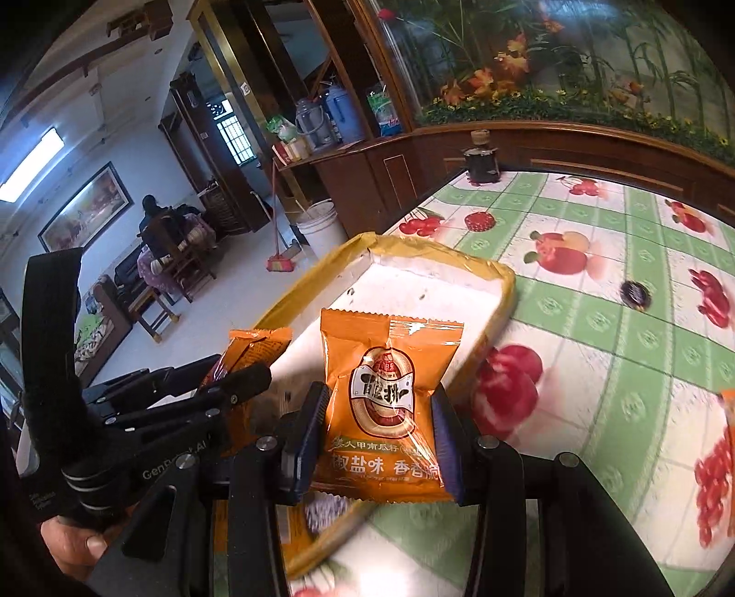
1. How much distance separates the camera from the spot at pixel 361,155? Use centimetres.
Estimated at 121.5 centimetres.
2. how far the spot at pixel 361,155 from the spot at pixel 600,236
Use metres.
I get 1.235 metres.
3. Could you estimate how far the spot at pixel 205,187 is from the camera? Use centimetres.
That's 359.5 centimetres.
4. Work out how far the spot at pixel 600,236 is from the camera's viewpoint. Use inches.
About 9.6 inches from the camera.
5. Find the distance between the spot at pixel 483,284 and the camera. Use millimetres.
Around 238 millimetres.
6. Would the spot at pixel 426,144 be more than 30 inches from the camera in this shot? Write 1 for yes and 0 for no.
1
